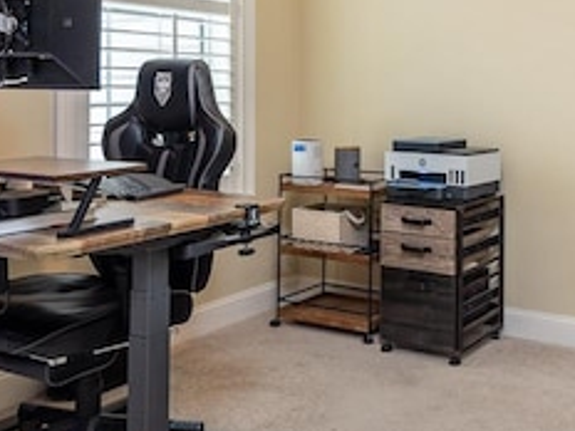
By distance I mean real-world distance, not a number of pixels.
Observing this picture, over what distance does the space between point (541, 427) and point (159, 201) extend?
4.83 feet

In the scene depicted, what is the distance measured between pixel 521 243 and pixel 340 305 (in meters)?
0.99

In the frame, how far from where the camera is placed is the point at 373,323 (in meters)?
3.55

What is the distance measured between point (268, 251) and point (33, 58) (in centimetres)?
209

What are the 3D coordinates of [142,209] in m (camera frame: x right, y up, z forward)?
(-0.35, 0.02, 2.09)

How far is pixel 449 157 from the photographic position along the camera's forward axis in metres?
3.17

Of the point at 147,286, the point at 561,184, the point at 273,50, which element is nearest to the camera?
the point at 147,286

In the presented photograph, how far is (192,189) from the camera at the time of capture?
251 cm

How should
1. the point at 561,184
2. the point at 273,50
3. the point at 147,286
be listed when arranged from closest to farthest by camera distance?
the point at 147,286, the point at 561,184, the point at 273,50

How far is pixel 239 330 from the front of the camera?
3.81 m

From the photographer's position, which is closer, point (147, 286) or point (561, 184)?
point (147, 286)

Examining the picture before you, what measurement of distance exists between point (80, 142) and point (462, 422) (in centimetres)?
182

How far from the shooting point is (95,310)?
2221mm

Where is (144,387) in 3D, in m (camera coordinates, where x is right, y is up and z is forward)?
(-0.33, -0.42, 2.02)

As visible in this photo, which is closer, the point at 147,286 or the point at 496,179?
the point at 147,286

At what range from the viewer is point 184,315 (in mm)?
2437

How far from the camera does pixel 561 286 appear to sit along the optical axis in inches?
130

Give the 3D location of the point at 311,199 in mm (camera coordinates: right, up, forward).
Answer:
(150, 91, 4095)

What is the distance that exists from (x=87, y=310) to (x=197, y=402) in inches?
33.9

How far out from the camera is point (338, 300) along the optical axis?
3964mm

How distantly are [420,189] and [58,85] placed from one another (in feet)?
5.39

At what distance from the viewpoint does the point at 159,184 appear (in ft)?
7.51
